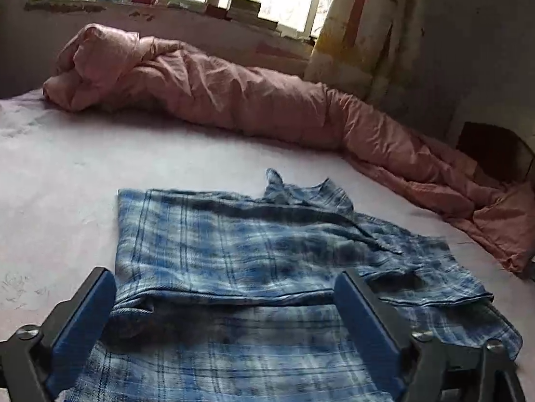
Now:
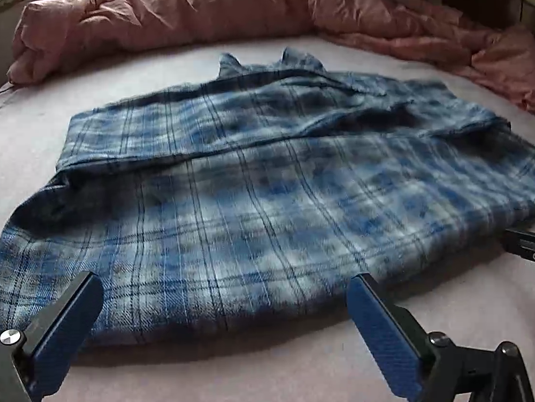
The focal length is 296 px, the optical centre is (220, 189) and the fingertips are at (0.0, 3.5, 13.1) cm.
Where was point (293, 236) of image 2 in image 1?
[332, 392]
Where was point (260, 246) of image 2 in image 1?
[310, 398]
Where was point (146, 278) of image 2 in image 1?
out of view
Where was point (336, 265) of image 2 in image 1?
out of view
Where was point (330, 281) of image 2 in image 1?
out of view
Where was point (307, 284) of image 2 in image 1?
out of view
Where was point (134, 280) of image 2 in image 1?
out of view
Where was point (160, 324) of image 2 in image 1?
out of view
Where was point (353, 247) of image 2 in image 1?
out of view
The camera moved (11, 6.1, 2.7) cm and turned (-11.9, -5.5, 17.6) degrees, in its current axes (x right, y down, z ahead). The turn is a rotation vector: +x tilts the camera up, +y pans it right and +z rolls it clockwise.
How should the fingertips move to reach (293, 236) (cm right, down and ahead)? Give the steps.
In image 1: (332, 392)
Lens distortion: too large to triangulate
Estimated depth ≈ 18.5 cm
Right of the camera ≈ 4.7 cm
Down from the camera ≈ 3.0 cm
From the fingertips = (right, down, depth) − fingertips = (4.7, 3.0, 18.5) − (0.0, 3.5, 13.1) = (4.7, -0.5, 5.4) cm
Between the fingers? no
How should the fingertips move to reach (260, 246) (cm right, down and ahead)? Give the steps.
In image 1: (310, 398)
Lens distortion: too large to triangulate
Estimated depth ≈ 18.1 cm
Right of the camera = (x − centre x) × depth ÷ focal length = (260 − 220) × 18.1 ÷ 296 = 2.4 cm
Down from the camera = (y − centre y) × depth ÷ focal length = (246 − 189) × 18.1 ÷ 296 = 3.5 cm
From the fingertips = (right, down, depth) − fingertips = (2.4, 3.5, 18.1) − (0.0, 3.5, 13.1) = (2.4, 0.0, 5.0) cm
Between the fingers? no
